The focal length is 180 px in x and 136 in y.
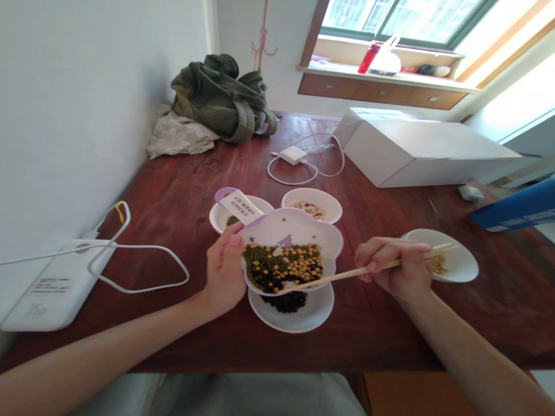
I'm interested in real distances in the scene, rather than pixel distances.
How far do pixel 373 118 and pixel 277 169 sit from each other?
1.124 ft

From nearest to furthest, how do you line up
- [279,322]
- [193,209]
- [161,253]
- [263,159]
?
[279,322]
[161,253]
[193,209]
[263,159]

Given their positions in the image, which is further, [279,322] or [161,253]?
[161,253]

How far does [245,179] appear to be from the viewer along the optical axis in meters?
0.461

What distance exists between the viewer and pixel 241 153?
0.530 metres

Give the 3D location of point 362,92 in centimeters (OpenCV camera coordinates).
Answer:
(71.0, -129.7, 160.6)

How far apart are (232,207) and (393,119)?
63.5 centimetres

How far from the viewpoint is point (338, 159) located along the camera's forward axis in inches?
23.48

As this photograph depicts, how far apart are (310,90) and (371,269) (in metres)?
1.952

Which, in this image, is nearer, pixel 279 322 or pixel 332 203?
pixel 279 322

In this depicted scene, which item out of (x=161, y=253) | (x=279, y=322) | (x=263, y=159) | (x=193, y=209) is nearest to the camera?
(x=279, y=322)

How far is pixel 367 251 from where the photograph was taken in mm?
237

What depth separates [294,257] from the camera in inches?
10.64

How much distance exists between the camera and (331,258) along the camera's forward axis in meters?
0.258

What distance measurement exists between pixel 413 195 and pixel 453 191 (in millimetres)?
155

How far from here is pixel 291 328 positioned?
23.2 centimetres

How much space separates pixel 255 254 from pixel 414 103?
2391mm

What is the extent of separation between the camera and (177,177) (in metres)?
0.421

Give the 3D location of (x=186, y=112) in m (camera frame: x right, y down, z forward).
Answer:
(-0.254, -0.353, 0.474)

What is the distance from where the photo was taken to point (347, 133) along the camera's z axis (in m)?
0.590

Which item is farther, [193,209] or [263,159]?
[263,159]

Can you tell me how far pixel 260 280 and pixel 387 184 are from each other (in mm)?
464

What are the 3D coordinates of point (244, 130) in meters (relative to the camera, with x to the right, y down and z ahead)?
(-0.094, -0.289, 0.497)
